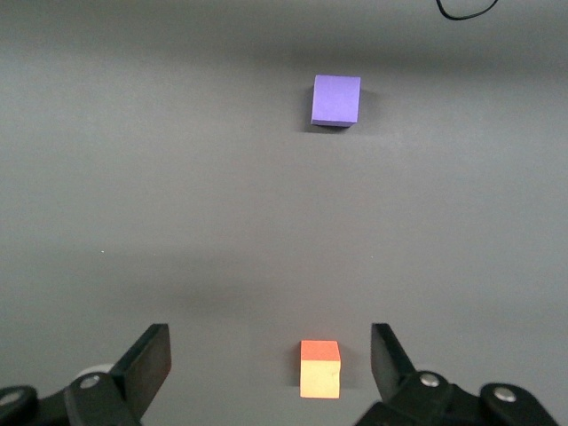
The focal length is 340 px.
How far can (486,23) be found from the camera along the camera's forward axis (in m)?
0.50

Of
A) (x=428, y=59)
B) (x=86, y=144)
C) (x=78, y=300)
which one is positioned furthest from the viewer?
(x=78, y=300)

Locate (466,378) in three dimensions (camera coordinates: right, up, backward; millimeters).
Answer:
(304, -277, -574)

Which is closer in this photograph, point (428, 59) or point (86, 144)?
point (428, 59)

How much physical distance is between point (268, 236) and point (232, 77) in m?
0.25

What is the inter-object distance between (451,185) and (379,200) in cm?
11.3

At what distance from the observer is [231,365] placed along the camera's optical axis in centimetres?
59.1

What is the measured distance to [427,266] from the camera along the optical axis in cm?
55.1

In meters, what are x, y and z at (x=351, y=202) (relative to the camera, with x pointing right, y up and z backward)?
(0.103, 0.018, -0.543)

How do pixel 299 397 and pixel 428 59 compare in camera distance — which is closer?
pixel 428 59

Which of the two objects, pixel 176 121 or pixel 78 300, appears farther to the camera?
pixel 78 300

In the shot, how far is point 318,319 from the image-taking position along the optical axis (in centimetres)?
57.2

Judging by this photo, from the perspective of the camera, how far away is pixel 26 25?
0.53 m

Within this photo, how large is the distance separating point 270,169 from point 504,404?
474 mm

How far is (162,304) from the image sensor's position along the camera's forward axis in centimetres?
58.2

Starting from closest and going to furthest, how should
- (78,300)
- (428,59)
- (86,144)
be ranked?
(428,59) < (86,144) < (78,300)

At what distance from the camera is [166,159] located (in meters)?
0.55

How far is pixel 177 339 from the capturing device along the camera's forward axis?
58.9cm

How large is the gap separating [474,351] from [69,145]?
0.75 meters

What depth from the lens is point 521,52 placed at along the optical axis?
0.50m

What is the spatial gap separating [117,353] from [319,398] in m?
0.36

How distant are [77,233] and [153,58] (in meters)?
0.31

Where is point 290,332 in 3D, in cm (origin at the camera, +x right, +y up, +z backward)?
(0.7, -19.9, -57.7)
